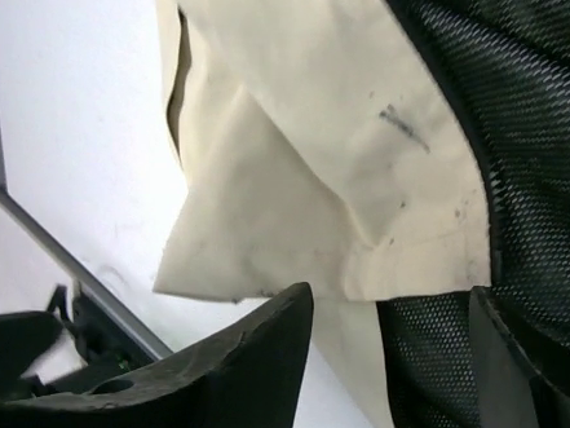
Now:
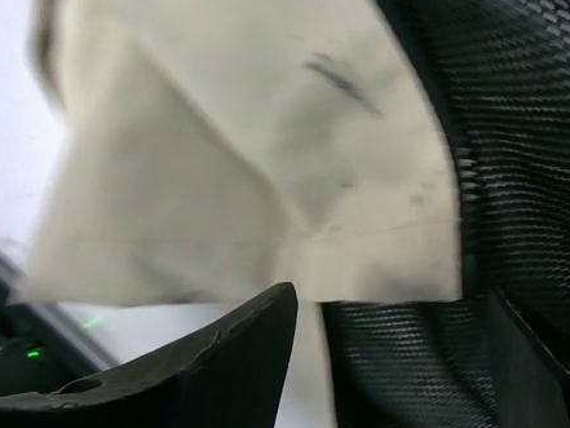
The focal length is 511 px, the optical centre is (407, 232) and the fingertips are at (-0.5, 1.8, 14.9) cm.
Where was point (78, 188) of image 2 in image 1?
[203, 207]
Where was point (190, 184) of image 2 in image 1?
[284, 204]
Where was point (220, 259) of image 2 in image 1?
[303, 264]
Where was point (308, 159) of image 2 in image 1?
[374, 185]
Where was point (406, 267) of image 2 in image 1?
[449, 266]
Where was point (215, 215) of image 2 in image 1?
[300, 229]
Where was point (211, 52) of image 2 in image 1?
[312, 104]
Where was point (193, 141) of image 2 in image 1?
[289, 172]
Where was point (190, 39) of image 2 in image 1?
[294, 96]
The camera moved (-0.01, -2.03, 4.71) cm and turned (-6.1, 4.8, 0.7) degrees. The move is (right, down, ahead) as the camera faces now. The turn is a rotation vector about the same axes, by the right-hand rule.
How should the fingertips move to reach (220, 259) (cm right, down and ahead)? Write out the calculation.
In image 1: (303, 264)
Lens distortion: small
Corrected for the turn = (303, 264) rotated by (6.1, -4.8, -0.7) degrees = (258, 211)
Parallax in y = 211 − 259 = -48 px
Pixels from centre = 211 − 232 = -21 px
Depth = (focal length × move down − pixels from centre × move ahead) ÷ parallax = (511 × (-2.03) − (-21) × 4.71) ÷ (-48) = (-1037.33 − (-98.91)) ÷ (-48) = -938.42 ÷ (-48) = 19.6 cm
Right of the camera = (x − centre x) × depth ÷ focal length = (220 − 407) × 19.6 ÷ 511 = -7.2 cm
Down from the camera = (y − centre y) × depth ÷ focal length = (259 − 232) × 19.6 ÷ 511 = 1.0 cm
From the fingertips = (right, down, depth) − fingertips = (-7.2, 1.0, 19.6) − (-0.5, 1.8, 14.9) = (-6.7, -0.8, 4.7) cm
If I closed now, would that point be between the fingertips? no
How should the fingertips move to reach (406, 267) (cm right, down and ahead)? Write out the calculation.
In image 1: (449, 266)
Lens distortion: small
Corrected for the turn = (449, 266) rotated by (6.1, -4.8, -0.7) degrees = (406, 211)
Parallax in y = 211 − 267 = -56 px
Pixels from centre = 211 − 232 = -21 px
Depth = (focal length × move down − pixels from centre × move ahead) ÷ parallax = (511 × (-2.03) − (-21) × 4.71) ÷ (-56) = (-1037.33 − (-98.91)) ÷ (-56) = -938.42 ÷ (-56) = 16.8 cm
Right of the camera = (x − centre x) × depth ÷ focal length = (406 − 407) × 16.8 ÷ 511 = 0.0 cm
Down from the camera = (y − centre y) × depth ÷ focal length = (267 − 232) × 16.8 ÷ 511 = 1.2 cm
From the fingertips = (right, down, depth) − fingertips = (0.0, 1.2, 16.8) − (-0.5, 1.8, 14.9) = (0.5, -0.6, 1.9) cm
If I closed now, would that point be between the fingertips? no
